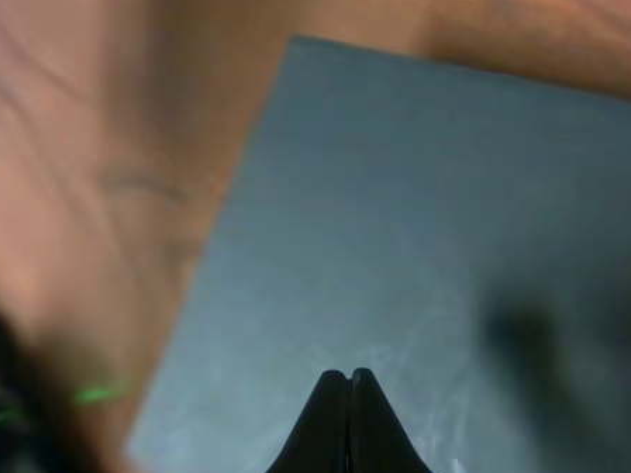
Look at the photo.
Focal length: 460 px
how far between the spot at column 93, row 424 and the spot at column 111, row 221
(A) 14 cm
(B) 3 cm
(C) 9 cm
(D) 5 cm
A
Please compute the straight-line distance between the spot at column 117, row 349 and the spot at column 469, row 47.
(A) 148 cm
(B) 86 cm
(C) 29 cm
(D) 50 cm
C
depth check: the spot at column 93, row 424 vs the spot at column 341, row 427, which is farther
(A) the spot at column 341, row 427
(B) the spot at column 93, row 424
B
